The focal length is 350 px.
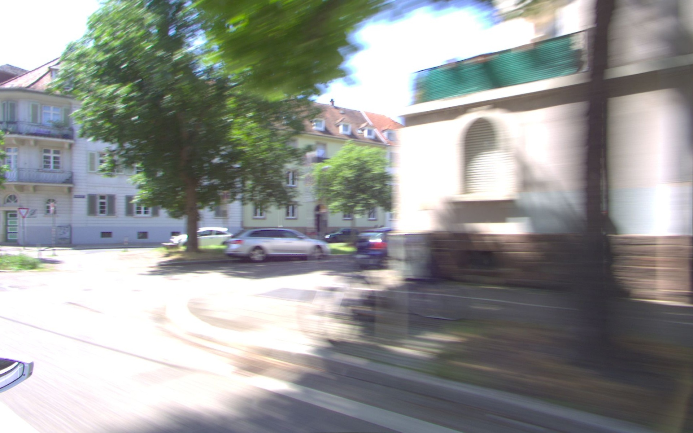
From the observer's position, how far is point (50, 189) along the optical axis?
27424mm

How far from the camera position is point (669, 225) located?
6276 millimetres

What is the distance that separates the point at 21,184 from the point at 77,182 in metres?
3.32

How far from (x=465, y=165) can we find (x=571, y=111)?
500cm

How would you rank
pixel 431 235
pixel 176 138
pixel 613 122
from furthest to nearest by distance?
pixel 176 138, pixel 431 235, pixel 613 122

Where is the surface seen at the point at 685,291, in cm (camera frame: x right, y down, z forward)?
(583, 112, 609)

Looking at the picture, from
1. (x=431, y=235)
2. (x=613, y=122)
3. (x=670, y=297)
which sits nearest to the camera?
(x=613, y=122)

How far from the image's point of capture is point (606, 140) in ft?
10.2

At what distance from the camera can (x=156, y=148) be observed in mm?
15232

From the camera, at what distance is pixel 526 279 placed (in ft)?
24.3

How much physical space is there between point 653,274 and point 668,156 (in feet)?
6.67

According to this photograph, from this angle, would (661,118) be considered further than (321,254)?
No

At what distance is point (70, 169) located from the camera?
28053mm

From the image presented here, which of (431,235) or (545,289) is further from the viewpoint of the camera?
(431,235)

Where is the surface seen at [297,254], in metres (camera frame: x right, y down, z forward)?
(-2.23, 1.38, 15.96)

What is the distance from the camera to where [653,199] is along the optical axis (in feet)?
21.0

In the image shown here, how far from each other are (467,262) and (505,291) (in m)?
1.13

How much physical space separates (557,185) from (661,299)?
258 cm

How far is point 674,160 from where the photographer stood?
6.22m

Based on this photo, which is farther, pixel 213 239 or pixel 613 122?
pixel 213 239

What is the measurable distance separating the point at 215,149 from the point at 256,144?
2.38 m

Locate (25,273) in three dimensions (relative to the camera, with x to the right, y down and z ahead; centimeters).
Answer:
(-1072, 160, 1179)

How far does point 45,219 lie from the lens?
27.2m
